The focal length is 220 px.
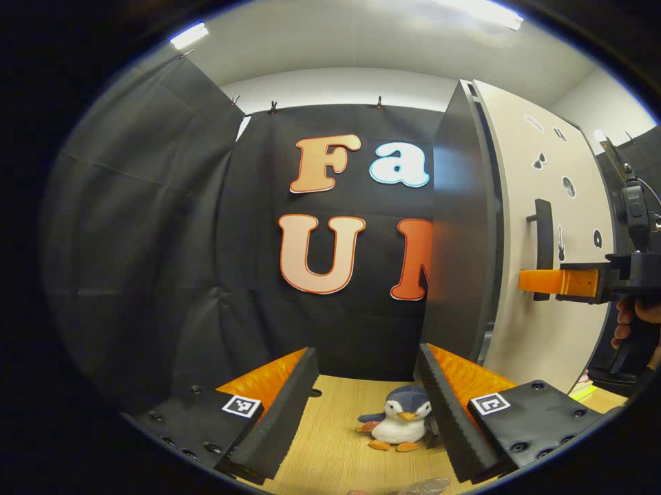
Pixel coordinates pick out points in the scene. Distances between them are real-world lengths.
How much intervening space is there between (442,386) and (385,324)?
64.5 centimetres

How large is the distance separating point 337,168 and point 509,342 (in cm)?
81.3

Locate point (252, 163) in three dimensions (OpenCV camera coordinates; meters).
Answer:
(-0.360, -0.418, 0.862)

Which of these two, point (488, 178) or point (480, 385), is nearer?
point (480, 385)

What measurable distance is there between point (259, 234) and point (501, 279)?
2.651 ft

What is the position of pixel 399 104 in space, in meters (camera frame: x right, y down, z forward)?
(0.299, -0.795, 0.807)

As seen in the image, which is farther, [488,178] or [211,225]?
[211,225]

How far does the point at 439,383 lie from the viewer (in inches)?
3.22

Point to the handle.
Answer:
(543, 234)

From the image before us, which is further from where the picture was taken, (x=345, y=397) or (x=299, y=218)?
(x=299, y=218)

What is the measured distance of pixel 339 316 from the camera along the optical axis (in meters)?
0.720

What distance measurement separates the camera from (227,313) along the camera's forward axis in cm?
78.2

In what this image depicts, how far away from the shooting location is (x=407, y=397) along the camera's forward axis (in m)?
0.299

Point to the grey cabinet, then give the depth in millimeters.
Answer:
(463, 234), 339 millimeters

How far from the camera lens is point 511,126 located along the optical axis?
0.768ft

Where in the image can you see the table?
(332, 454)

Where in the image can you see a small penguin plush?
[400, 426]

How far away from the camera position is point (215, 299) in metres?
0.762

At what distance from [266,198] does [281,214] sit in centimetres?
11.6

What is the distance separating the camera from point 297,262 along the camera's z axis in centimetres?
77.4

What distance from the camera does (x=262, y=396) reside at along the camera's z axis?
0.081 metres
